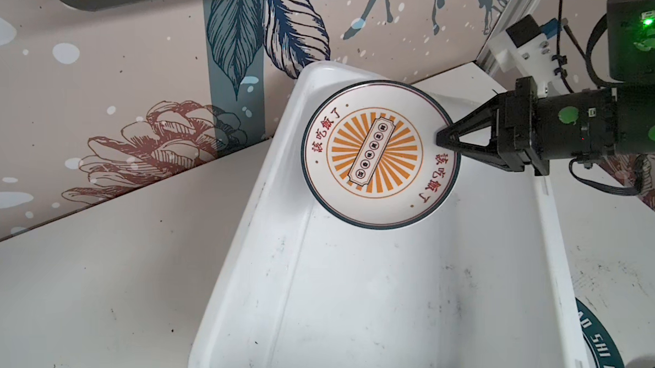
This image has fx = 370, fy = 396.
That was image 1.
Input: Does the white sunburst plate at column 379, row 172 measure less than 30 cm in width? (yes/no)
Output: Yes.
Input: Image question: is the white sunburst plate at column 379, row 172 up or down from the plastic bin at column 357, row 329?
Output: up
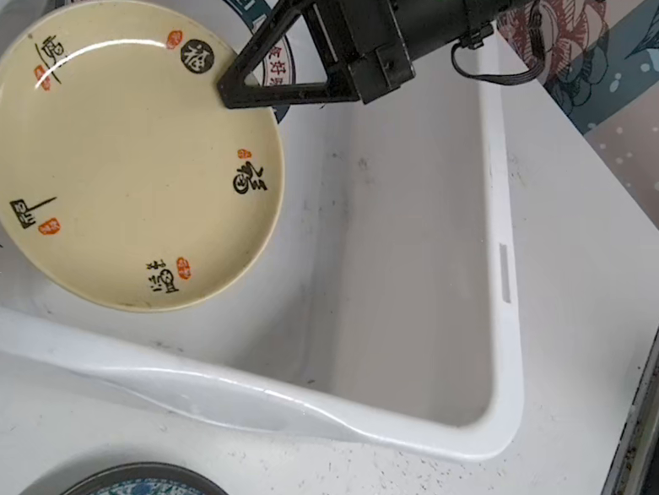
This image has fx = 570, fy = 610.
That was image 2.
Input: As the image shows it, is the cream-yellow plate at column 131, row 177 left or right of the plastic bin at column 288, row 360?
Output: left
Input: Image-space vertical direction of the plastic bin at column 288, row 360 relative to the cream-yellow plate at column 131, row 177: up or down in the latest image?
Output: down
